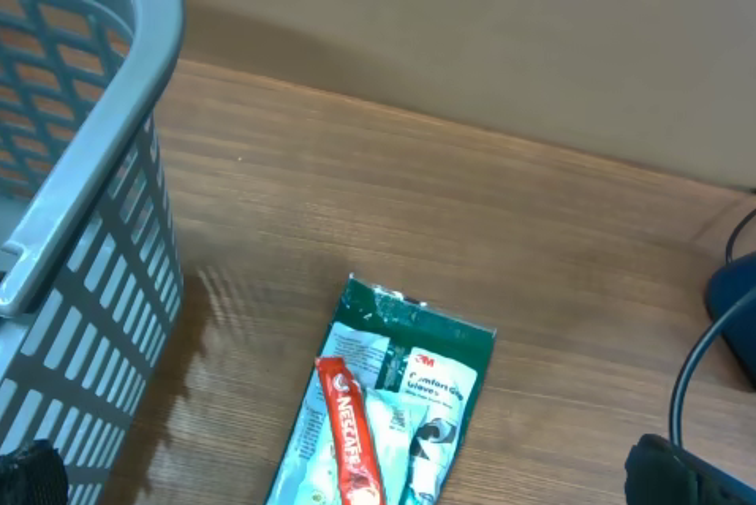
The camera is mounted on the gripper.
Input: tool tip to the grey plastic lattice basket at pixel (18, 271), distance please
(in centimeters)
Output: about 12.7 cm
